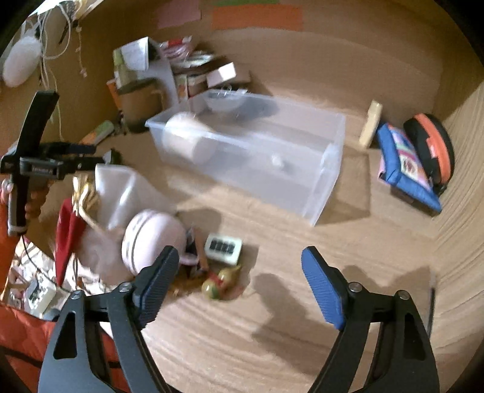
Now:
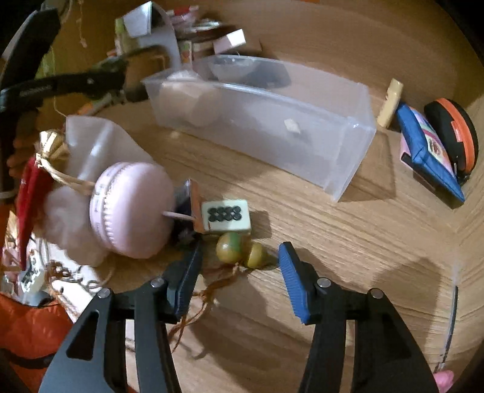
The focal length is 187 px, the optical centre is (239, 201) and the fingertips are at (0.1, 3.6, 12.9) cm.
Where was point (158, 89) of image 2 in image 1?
[161, 133]
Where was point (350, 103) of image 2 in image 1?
[328, 135]
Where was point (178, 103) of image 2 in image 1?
[179, 145]
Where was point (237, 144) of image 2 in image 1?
[230, 178]
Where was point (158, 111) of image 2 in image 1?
[161, 150]
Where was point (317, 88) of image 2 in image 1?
[300, 118]
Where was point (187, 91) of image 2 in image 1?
[187, 136]
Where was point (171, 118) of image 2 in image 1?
[173, 157]
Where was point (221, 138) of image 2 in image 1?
[216, 173]
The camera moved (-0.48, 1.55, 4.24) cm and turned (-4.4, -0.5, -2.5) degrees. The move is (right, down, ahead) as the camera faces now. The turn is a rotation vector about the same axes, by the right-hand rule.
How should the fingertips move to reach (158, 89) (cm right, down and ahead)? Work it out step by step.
Match in image 1: (161, 133)
Lens distortion: too large to triangulate
Estimated depth ≈ 17.8 cm
Right of the camera ≈ -9.6 cm
Down from the camera ≈ -13.2 cm
Offset = (right, down, depth) - fingertips = (-9.6, -13.2, 17.8) - (0.1, 3.6, 12.9) = (-9.7, -16.8, 4.9) cm
If I closed now, would that point be between the fingertips? no
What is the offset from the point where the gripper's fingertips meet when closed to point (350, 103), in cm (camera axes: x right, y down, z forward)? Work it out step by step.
Match in image 1: (328, 135)
Lens distortion: too large to triangulate
Estimated depth ≈ 20.3 cm
Right of the camera ≈ 15.7 cm
Down from the camera ≈ -13.9 cm
Offset = (right, down, depth) - fingertips = (15.7, -13.9, 20.3) - (0.1, 3.6, 12.9) = (15.6, -17.5, 7.4) cm
If I closed now, would that point be between the fingertips? no
